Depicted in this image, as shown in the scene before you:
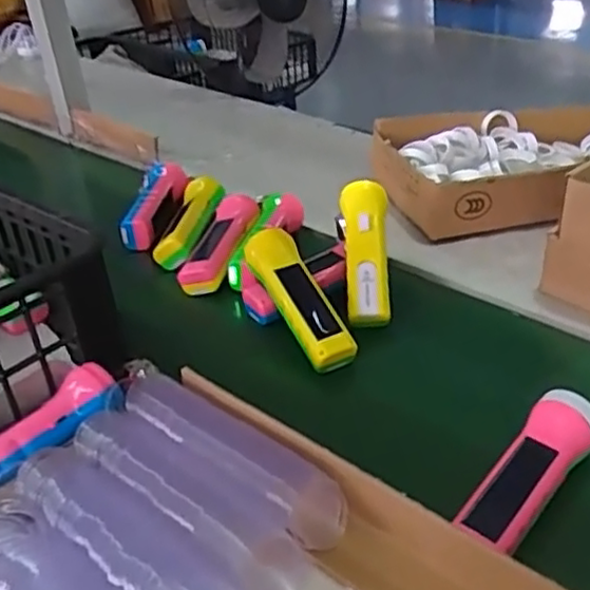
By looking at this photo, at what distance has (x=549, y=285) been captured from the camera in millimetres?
713

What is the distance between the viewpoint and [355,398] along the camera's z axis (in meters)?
0.704

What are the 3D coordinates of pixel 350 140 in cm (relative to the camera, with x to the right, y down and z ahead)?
(9.3, -25.0, 112.6)

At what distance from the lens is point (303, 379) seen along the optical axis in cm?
72.7

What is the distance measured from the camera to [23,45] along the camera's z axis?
4.851ft

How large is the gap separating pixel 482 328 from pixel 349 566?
294mm

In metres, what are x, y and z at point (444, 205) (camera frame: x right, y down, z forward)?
(0.177, -0.106, 0.806)

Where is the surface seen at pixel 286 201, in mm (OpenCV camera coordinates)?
(-8, -113, 844)

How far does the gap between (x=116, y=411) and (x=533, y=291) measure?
433 millimetres

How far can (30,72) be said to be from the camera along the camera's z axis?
148.0 cm

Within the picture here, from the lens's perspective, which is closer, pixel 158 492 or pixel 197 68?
pixel 158 492

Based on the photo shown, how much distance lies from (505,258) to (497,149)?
0.255m

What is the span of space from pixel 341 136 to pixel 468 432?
2.102ft

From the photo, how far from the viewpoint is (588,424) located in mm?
507

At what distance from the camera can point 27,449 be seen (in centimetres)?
53.7

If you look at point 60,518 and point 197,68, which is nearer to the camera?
point 60,518

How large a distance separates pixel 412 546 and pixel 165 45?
1.886 metres

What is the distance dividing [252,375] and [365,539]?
290mm

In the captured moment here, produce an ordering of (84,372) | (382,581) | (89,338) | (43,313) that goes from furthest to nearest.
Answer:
(89,338), (43,313), (84,372), (382,581)

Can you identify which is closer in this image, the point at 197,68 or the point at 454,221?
the point at 454,221

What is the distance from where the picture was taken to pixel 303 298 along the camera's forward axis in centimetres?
68.6

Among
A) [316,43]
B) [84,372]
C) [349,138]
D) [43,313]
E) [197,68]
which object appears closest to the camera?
[84,372]

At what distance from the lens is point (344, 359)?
0.644 meters
